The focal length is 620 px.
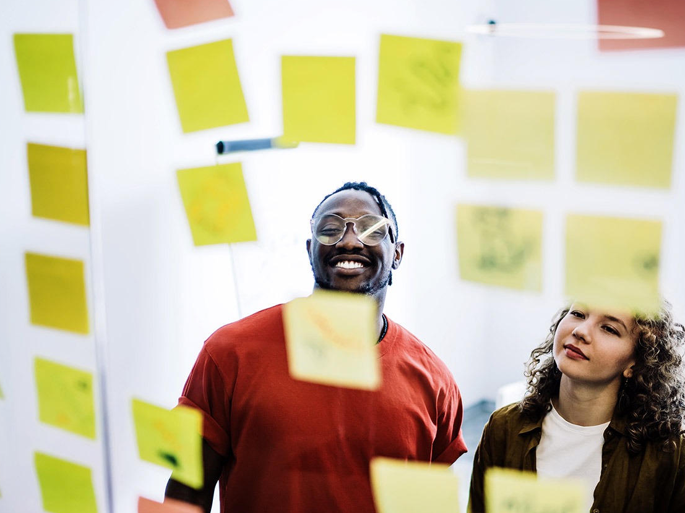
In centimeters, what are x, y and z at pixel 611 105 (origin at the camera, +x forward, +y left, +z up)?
(64, -28, 16)

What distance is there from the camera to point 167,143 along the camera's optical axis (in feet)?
4.23

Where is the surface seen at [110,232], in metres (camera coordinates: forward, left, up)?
(1.24, 0.45, 0.05)

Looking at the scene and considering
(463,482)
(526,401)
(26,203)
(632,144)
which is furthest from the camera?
(26,203)

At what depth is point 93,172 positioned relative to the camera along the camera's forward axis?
1.11m

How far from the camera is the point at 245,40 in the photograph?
1.22 metres

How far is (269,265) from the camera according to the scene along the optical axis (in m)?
1.29

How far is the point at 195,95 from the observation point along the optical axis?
97cm

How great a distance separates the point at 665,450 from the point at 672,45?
0.46m

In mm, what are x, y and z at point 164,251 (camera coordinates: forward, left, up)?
(1315, 369, 11)

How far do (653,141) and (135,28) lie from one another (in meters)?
0.99

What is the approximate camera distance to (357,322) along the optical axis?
0.81 m

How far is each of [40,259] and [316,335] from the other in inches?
24.2

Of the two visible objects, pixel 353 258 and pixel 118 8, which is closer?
pixel 353 258

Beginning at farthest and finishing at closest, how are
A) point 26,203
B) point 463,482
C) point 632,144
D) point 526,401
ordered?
point 26,203 → point 463,482 → point 526,401 → point 632,144

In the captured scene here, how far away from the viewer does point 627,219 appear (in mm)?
633

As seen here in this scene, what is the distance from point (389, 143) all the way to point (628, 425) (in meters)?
0.74

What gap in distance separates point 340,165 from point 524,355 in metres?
0.52

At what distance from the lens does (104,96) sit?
3.90 ft

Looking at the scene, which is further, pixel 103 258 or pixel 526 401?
pixel 103 258

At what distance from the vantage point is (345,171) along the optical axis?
121 centimetres

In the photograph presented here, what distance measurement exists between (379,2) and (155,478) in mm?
1145

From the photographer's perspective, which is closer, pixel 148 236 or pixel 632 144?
pixel 632 144
